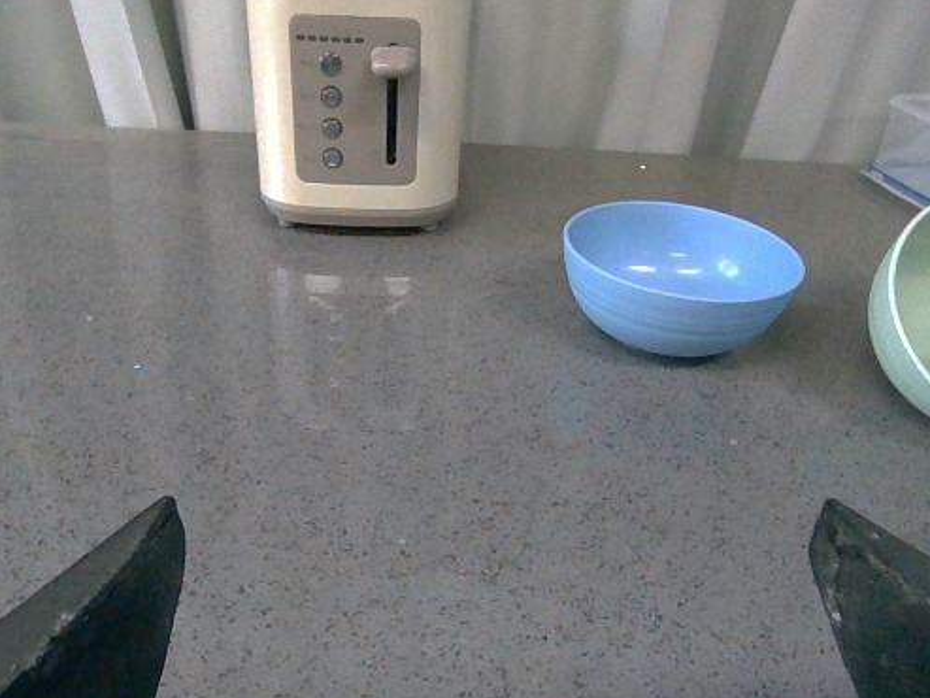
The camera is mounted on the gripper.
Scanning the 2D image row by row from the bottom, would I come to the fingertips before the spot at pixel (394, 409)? yes
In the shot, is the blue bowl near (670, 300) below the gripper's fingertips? no
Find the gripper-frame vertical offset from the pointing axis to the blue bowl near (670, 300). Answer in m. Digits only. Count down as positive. +0.09
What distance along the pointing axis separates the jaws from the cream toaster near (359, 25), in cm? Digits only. 44
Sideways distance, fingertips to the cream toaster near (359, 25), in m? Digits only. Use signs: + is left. +0.05
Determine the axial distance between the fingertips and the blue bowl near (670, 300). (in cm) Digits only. 27
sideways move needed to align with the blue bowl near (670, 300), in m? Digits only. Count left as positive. -0.12
